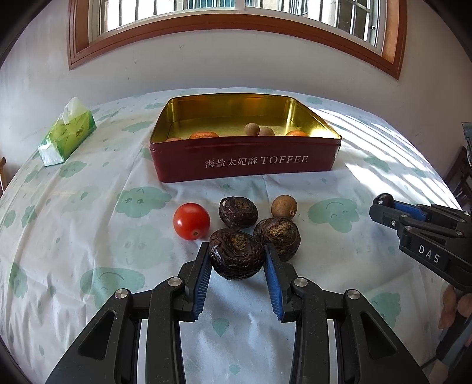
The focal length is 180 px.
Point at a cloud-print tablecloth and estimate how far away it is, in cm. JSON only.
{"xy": [88, 236], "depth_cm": 13.8}
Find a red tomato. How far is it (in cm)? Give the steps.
Pixel: (192, 221)
Edges: (191, 202), (191, 240)
Apparent size = 240 - 202 = 38 px
Physical size: about 3.1 cm
Distance = focal length * physical size / apparent size = 180 * 3.1 / 38 = 14.7 cm
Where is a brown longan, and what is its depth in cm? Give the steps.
Pixel: (284, 207)
Edges: (271, 204), (297, 208)
Apparent size = sqrt((297 - 271)^2 + (208 - 204)^2) = 26 px
Physical size: about 2.4 cm
Distance = focal length * physical size / apparent size = 180 * 2.4 / 26 = 16.6 cm
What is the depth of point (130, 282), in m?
0.118
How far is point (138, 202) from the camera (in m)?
0.174
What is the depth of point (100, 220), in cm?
15.3
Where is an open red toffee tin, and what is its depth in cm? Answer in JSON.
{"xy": [183, 165], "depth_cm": 18.5}
